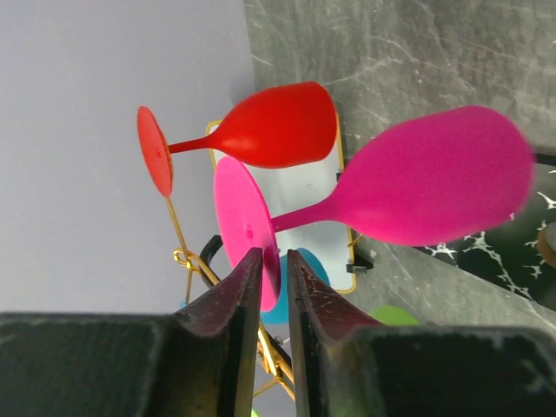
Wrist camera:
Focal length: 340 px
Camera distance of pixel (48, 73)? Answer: 0.453 metres
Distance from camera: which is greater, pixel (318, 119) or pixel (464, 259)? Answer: Pixel (464, 259)
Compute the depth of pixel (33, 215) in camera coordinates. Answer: 0.488 metres
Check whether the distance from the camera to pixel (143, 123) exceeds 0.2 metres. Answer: Yes
